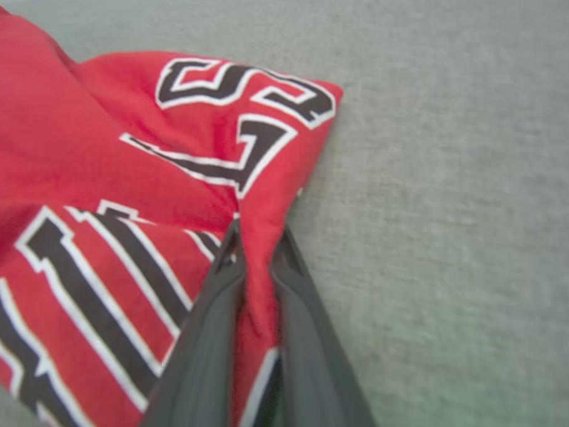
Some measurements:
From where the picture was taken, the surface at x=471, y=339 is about 7.6 centimetres away.
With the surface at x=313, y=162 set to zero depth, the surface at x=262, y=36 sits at 5.3 centimetres.
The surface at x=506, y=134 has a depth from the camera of 10.8 centimetres.
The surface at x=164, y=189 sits 10.2 centimetres from the camera.
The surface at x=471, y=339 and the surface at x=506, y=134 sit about 7.2 centimetres from each other.
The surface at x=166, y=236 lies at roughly 9.1 centimetres from the camera.
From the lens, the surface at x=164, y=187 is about 10.2 centimetres away.
